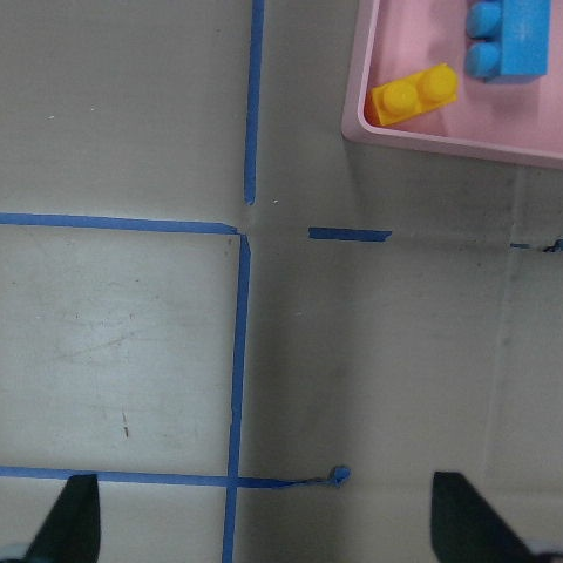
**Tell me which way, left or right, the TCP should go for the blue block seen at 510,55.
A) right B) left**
A

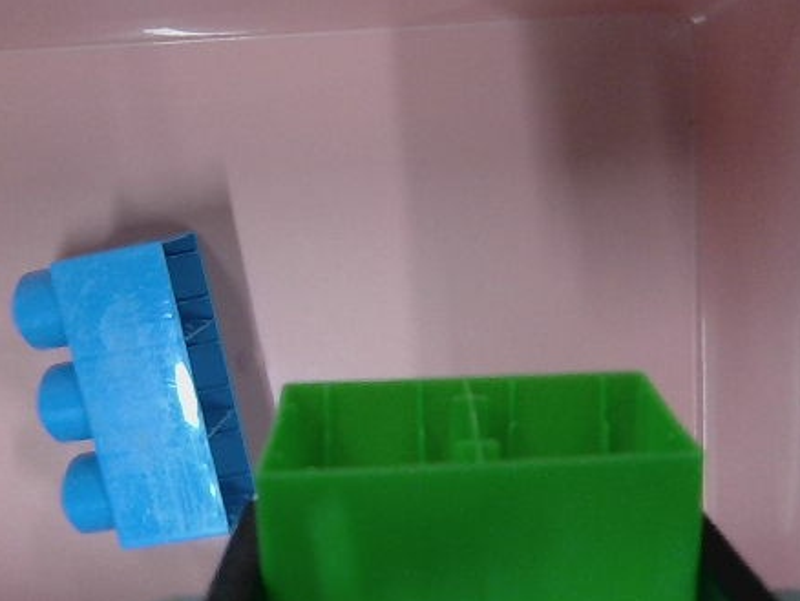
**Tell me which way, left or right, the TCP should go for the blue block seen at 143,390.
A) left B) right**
A

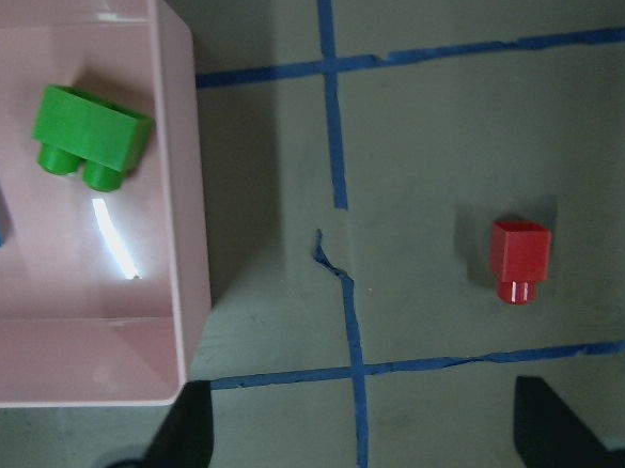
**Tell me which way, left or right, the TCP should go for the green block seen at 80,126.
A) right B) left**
B

